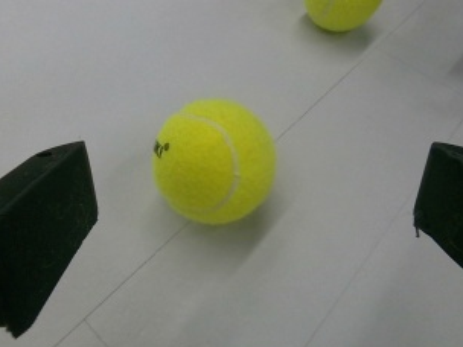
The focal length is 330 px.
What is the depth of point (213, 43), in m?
0.284
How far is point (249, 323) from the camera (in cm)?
17.0
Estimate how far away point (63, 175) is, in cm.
7.6
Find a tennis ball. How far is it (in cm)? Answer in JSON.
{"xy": [213, 159], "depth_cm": 15.0}
